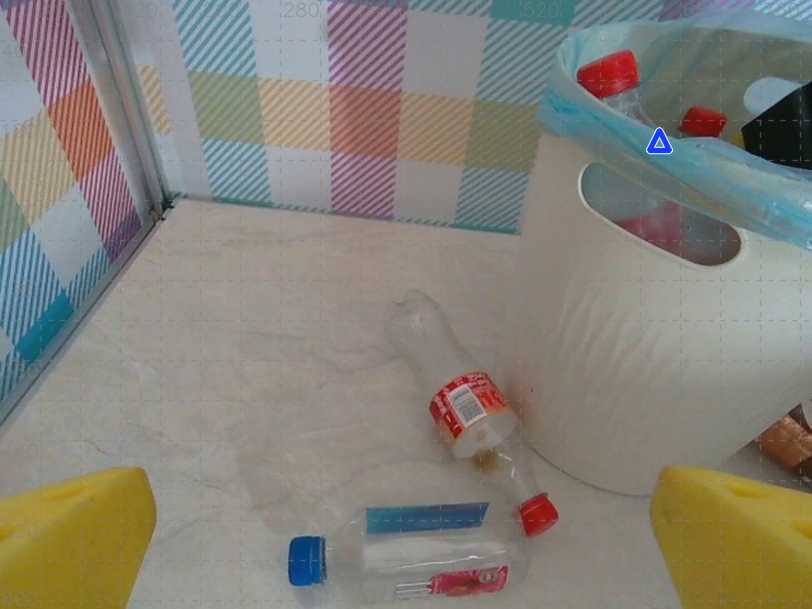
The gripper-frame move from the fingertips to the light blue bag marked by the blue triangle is 11.9 cm to the right, 4.1 cm up and 16.8 cm forward.
